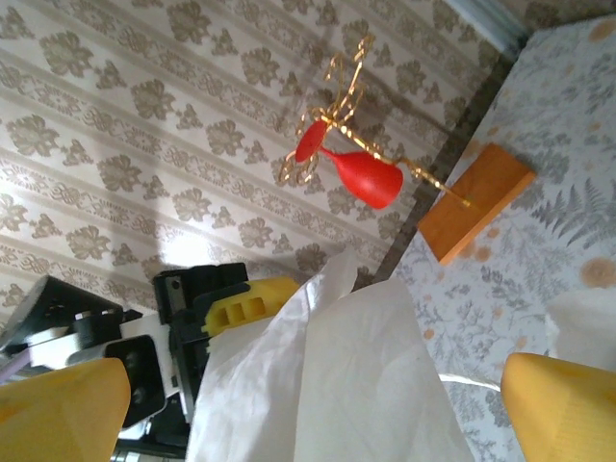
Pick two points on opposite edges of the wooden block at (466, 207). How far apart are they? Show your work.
True size ≈ 21.0 cm
Opposite edges: (430, 247), (514, 157)
Apparent size = √((514 − 430)² + (247 − 157)²) = 123 px
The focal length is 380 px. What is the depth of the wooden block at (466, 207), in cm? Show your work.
Depth = focal length × true size / apparent size = 380 × 21.0 / 123 = 64.9 cm
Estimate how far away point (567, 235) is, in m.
0.513
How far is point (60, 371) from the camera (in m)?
0.081
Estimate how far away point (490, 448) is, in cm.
48.8
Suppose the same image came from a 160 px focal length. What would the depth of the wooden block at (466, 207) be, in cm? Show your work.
Depth = focal length × true size / apparent size = 160 × 21.0 / 123 = 27.3 cm
